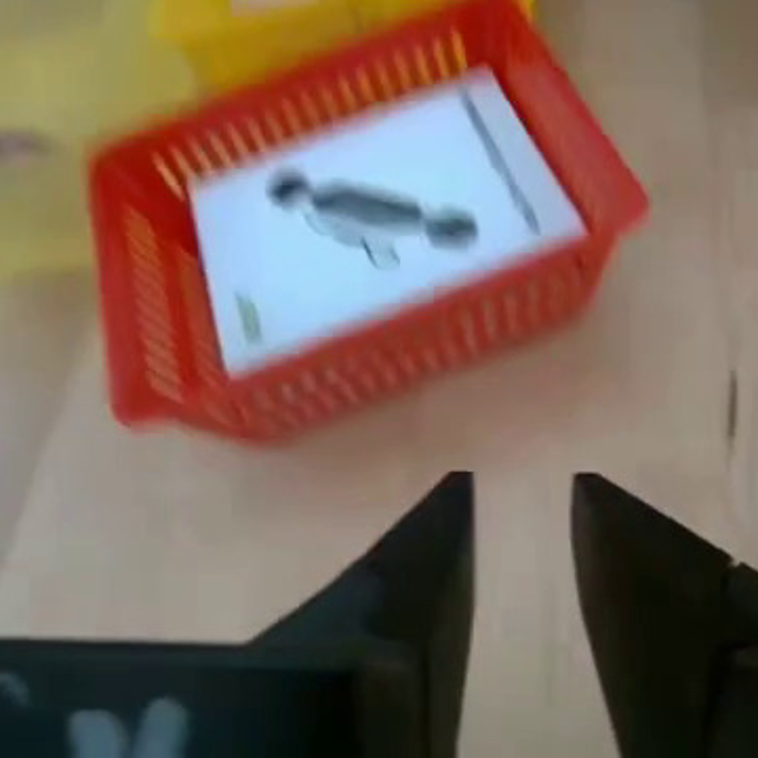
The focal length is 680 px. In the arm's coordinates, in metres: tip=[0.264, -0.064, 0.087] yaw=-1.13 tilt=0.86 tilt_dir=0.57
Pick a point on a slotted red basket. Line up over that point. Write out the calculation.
Slotted red basket: pixel (173, 386)
Going straight down, the gripper lands at: (526, 615)
Error right in the picture: about -0.101 m
Error up in the picture: about 0.063 m
Picture right, in the arm's axes = (cos(yaw), sin(yaw)) = (cos(-1.13), sin(-1.13)) = (0.427, -0.904)
Picture up, in the arm's axes = (-sin(yaw), cos(yaw)) = (0.904, 0.427)
Move = error right * picture right + error up * picture up = -0.101 * (0.427, -0.904) + 0.063 * (0.904, 0.427) = (0.014, 0.118) m
Goal = tip + move = (0.264, -0.064) + (0.014, 0.118) = (0.278, 0.054) m
Length of the move = sqrt(0.014^2 + 0.118^2) = 0.119 m
Lined up to begin with (within 0.02 m)? 0.119 >= 0.02, so no
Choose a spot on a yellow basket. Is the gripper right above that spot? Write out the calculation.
Yellow basket: pixel (238, 43)
Going straight down, the gripper lands at: (526, 615)
Error right in the picture: about -0.092 m
Error up in the picture: about 0.198 m
Picture right, in the arm's axes = (cos(yaw), sin(yaw)) = (cos(-1.13), sin(-1.13)) = (0.427, -0.904)
Picture up, in the arm's axes = (-sin(yaw), cos(yaw)) = (0.904, 0.427)
Move = error right * picture right + error up * picture up = -0.092 * (0.427, -0.904) + 0.198 * (0.904, 0.427) = (0.140, 0.168) m
Goal = tip + move = (0.264, -0.064) + (0.140, 0.168) = (0.404, 0.104) m
Length of the move = sqrt(0.140^2 + 0.168^2) = 0.219 m
Lined up (within 0.02 m)? 0.219 >= 0.02, so no
